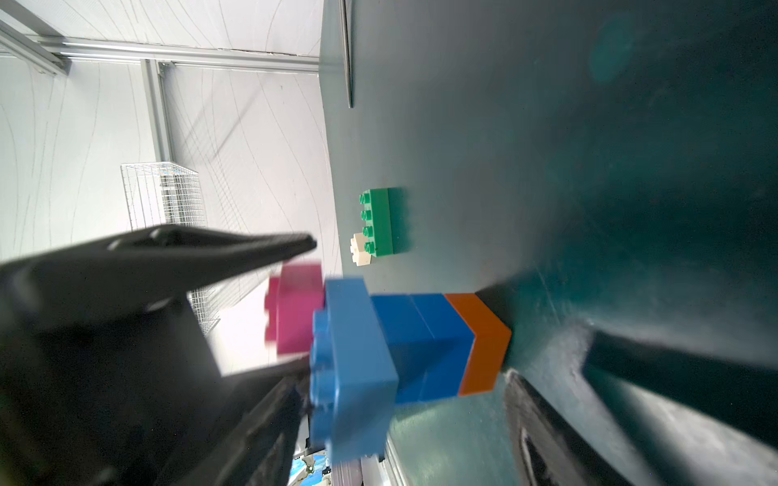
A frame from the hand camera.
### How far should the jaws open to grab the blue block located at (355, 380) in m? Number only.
0.027

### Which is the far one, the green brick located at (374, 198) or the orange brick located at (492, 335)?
green brick

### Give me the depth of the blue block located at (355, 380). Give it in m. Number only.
0.081

